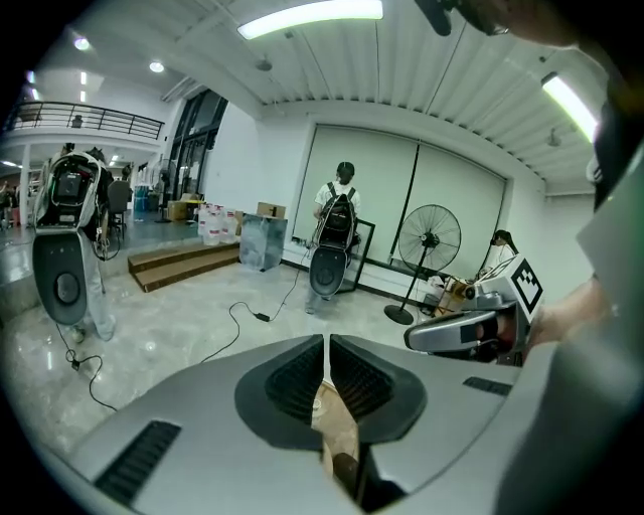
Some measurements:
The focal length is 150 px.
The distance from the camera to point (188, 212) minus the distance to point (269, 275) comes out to 0.71 metres.
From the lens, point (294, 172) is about 2.35 metres away.
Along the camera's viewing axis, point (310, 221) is 2.64 metres out.
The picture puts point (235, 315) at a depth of 1.23 metres.
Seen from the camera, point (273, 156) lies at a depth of 2.38 metres.
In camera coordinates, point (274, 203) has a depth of 2.55 metres.
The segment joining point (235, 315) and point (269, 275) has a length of 0.98 metres.
